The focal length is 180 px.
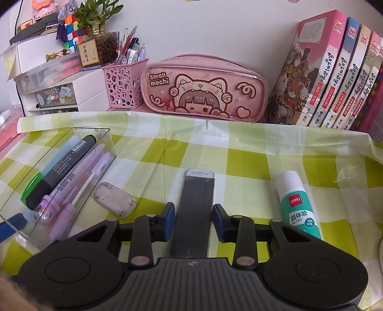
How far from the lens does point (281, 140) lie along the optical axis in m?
0.222

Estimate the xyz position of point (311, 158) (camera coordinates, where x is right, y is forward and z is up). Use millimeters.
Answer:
(172, 217, -1)

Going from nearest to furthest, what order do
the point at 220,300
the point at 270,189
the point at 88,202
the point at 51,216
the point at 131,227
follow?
1. the point at 220,300
2. the point at 131,227
3. the point at 51,216
4. the point at 88,202
5. the point at 270,189

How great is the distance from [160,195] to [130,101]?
0.251 m

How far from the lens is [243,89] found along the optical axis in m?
0.274

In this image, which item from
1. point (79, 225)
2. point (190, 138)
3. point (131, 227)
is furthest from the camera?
point (190, 138)

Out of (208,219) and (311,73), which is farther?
(311,73)

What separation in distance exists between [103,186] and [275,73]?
0.365 m

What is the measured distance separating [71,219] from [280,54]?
0.427 metres

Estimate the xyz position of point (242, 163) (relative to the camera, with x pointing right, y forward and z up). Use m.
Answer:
(0.066, 0.225, -0.010)

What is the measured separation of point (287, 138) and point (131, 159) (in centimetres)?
21.2

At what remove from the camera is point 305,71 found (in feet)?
0.632

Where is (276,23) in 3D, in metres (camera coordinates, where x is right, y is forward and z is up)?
(0.162, 0.248, 0.260)

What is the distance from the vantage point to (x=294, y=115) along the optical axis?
211 millimetres

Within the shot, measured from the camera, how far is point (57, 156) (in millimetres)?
168

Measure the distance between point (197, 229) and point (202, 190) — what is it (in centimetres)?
3.9

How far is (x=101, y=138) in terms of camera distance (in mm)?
196

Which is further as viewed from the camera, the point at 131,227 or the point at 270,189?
the point at 270,189

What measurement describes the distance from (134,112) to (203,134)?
117 mm

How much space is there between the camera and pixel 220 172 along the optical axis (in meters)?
0.213

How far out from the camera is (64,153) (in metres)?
0.177

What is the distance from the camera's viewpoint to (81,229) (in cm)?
14.2

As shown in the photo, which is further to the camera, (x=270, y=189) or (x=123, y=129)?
(x=123, y=129)
